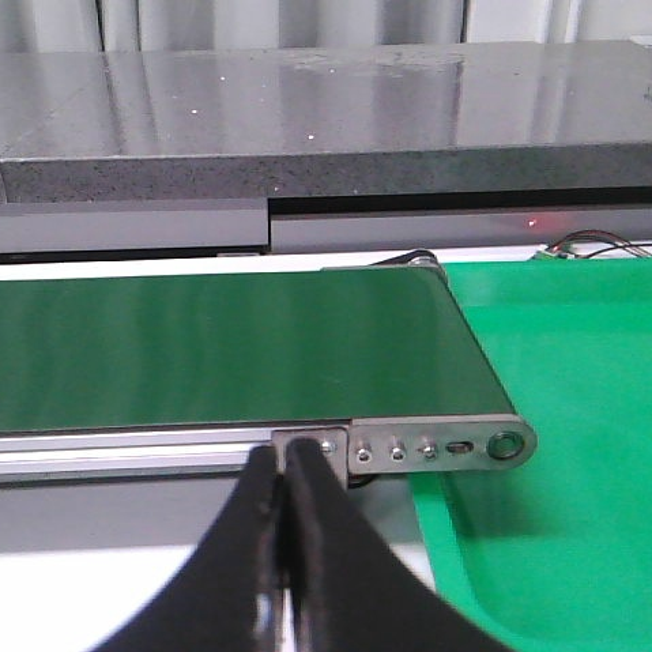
[request] Are my finger tips less than 0.3 metres off from the green tray near (584, 550)?
[reply] Yes
